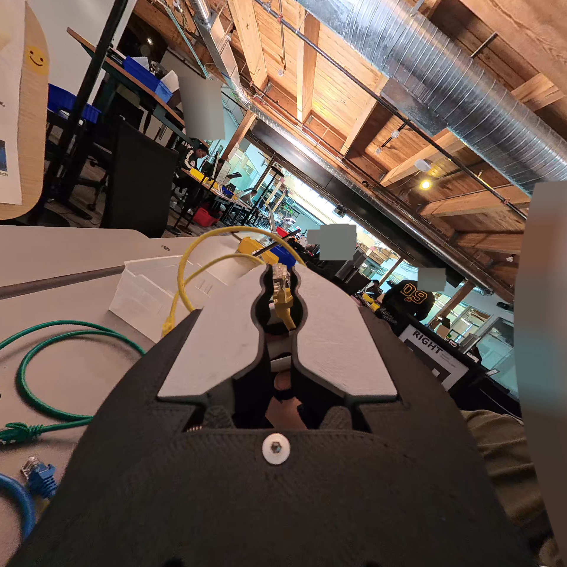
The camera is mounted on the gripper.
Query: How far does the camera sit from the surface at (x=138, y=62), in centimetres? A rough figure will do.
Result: ~179 cm
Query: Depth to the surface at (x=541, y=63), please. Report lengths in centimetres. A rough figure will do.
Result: ~162 cm
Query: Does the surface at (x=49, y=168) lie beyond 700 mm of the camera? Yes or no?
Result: yes
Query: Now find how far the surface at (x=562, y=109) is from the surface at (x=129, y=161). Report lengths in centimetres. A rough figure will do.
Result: ~376 cm
